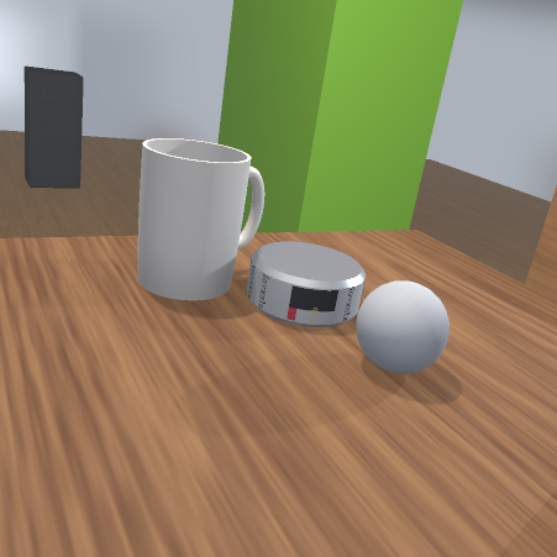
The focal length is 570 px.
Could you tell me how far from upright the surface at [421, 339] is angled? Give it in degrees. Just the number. 13
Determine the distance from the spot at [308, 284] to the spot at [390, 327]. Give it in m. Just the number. 0.075
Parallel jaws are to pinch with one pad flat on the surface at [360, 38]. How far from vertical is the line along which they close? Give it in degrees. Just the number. 90
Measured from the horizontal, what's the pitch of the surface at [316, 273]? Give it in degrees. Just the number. 0
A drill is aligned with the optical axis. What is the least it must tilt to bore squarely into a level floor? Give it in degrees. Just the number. 68
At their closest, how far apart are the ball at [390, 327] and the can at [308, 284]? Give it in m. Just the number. 0.025
